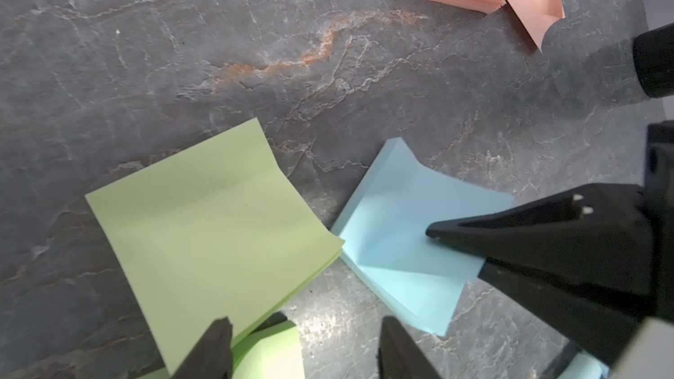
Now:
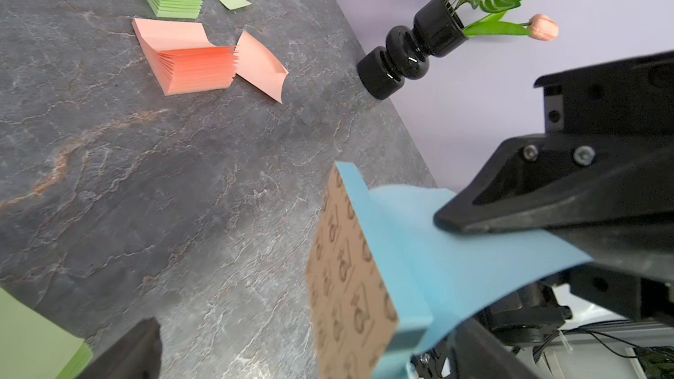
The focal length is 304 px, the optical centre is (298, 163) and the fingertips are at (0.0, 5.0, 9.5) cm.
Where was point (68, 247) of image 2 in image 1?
[317, 133]
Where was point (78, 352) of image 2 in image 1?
[336, 254]
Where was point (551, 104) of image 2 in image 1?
out of view
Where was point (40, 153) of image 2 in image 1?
[314, 21]
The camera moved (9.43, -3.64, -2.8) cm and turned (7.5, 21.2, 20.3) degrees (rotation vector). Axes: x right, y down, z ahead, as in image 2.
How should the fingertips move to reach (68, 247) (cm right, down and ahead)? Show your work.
In image 1: (317, 133)
Lens distortion: small
With the camera's turn undone = (317, 133) rotated by (-7.5, -21.2, -20.3) degrees = (199, 188)
Shift in x = 199 - 68 = 131 px
Pixels from centre = 199 - 298 = -99 px
Depth = (focal length * move right - pixels from centre * move ahead) / shift = (304 * 9.43 - (-99) * (-2.8)) / 131 = (2866.72 - 277.2) / 131 = 2589.52 / 131 = 19.8 cm
Right of the camera: about -15.1 cm
Down from the camera: about 5.1 cm
Offset = (right, down, depth) - fingertips = (-15.1, 5.1, 19.8) - (0.0, 5.0, 9.5) = (-15.1, 0.1, 10.3) cm
Between the fingers? no
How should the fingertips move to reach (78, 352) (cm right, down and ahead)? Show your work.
In image 1: (336, 254)
Lens distortion: small
With the camera's turn undone = (336, 254) rotated by (-7.5, -21.2, -20.3) degrees = (262, 299)
Shift in x = 262 - 78 = 184 px
Pixels from centre = 262 - 298 = -36 px
Depth = (focal length * move right - pixels from centre * move ahead) / shift = (304 * 9.43 - (-36) * (-2.8)) / 184 = (2866.72 - 100.8) / 184 = 2765.92 / 184 = 15.0 cm
Right of the camera: about -10.9 cm
Down from the camera: about 8.7 cm
Offset = (right, down, depth) - fingertips = (-10.9, 8.7, 15.0) - (0.0, 5.0, 9.5) = (-10.9, 3.7, 5.5) cm
Between the fingers? no
